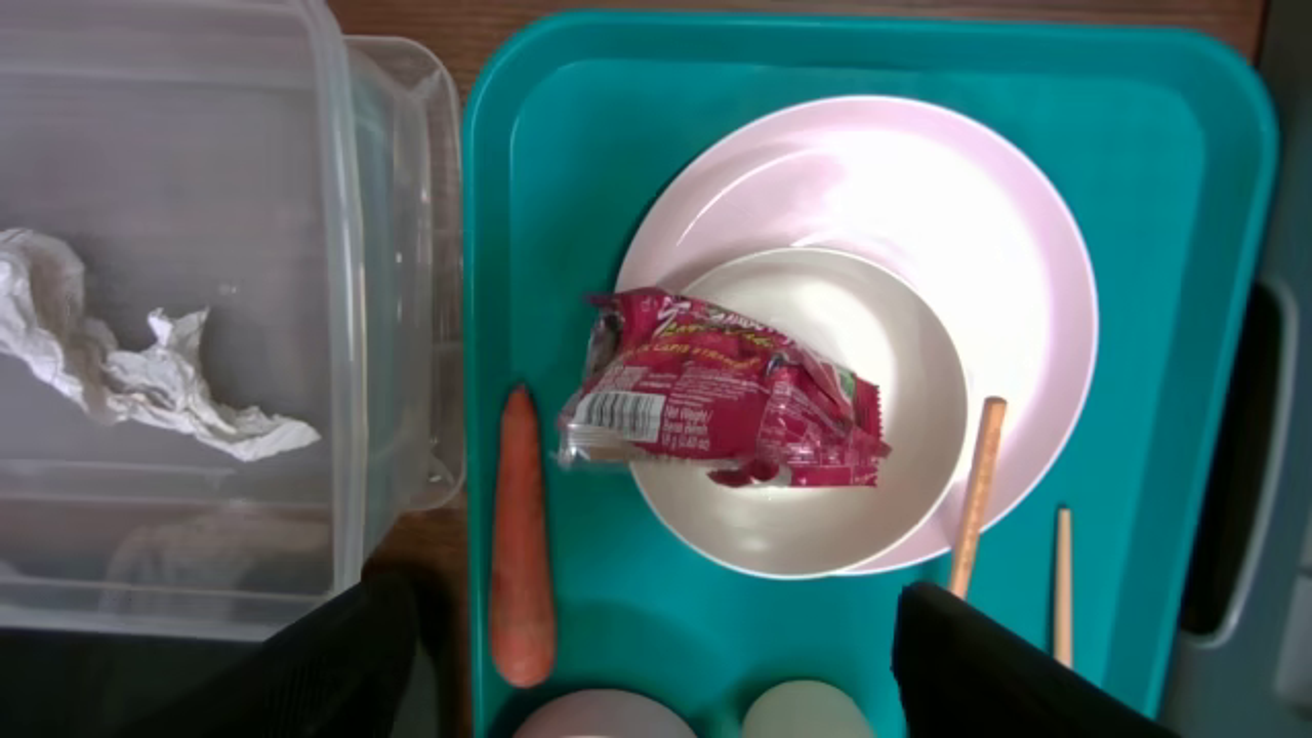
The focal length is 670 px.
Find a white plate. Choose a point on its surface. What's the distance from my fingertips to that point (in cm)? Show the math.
Where the fingertips would meet: at (651, 607), depth ≈ 9.5 cm
White plate: at (876, 177), depth ≈ 25.6 cm
Forward = object depth − fingertip depth = 25.6 − 9.5 = 16.1 cm
Right of the fingertips ≈ 8.5 cm
Down from the fingertips ≈ -10.9 cm
Distance = √(forward² + right² + down²) = √(16.1² + 8.5² + (-10.9)²) = 21.2 cm
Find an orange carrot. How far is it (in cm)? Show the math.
Location: (521, 611)
Opposite edges: (509, 399), (526, 687)
Size in the image = √((526 − 509)² + (687 − 399)²) = 289 px
Physical size ≈ 12.4 cm
Depth = focal length × physical size / size in the image = 670 × 12.4 / 289 = 28.7 cm
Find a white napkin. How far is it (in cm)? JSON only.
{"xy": [148, 388], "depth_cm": 26.8}
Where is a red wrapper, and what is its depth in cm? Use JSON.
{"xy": [708, 392], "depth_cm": 22.6}
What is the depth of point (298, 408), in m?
0.284
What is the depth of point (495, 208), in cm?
26.3
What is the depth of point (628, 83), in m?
0.258
